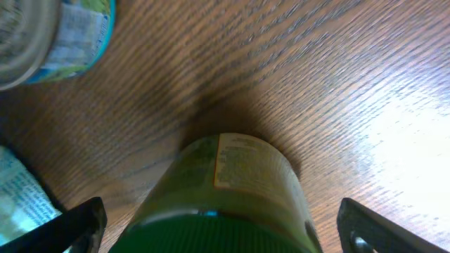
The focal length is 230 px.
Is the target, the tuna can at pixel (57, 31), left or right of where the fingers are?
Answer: Left.
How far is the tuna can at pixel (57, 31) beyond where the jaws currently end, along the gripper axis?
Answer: 0.010 m.
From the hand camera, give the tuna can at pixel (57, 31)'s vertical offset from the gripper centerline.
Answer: Up 0.068 m.
